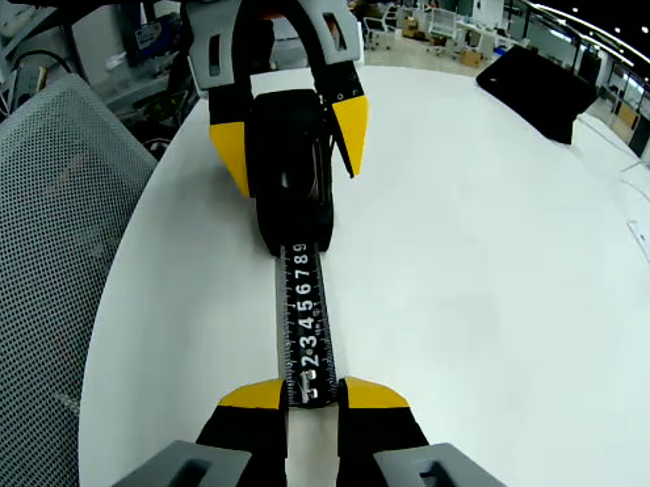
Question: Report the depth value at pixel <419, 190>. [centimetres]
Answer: Estimated at 20.4 cm.

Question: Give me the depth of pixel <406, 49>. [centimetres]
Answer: That's 314.8 cm.

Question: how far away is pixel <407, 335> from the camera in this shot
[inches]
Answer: I'd estimate 5.4 in.

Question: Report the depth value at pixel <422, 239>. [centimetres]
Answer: The depth is 17.6 cm.

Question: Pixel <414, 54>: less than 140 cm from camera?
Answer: no

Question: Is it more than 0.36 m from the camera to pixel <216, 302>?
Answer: no

